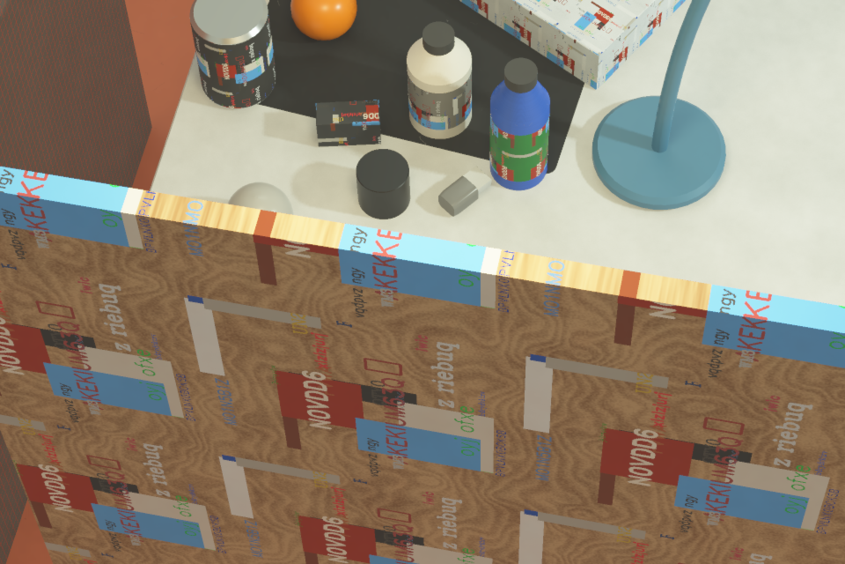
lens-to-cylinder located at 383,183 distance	2.06 meters.
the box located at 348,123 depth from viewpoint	2.11 meters.
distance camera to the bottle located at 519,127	2.02 meters.
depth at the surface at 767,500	1.64 meters.
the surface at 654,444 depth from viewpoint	1.60 meters.
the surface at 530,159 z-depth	2.06 meters.
